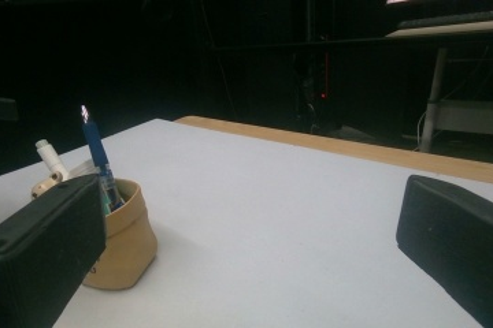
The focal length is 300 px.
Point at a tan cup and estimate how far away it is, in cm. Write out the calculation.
Position in the image: (128, 256)
Edges: (113, 289), (142, 196)
Span in the image = √((142 - 113)² + (289 - 196)²) = 97 px
Real span ≈ 8.2 cm
Depth = focal length × real span / span in the image = 300 × 8.2 / 97 = 25.4 cm
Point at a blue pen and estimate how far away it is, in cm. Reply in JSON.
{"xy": [110, 192], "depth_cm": 26.0}
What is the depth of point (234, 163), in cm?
46.1
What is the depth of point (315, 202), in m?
0.34
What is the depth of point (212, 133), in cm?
60.3
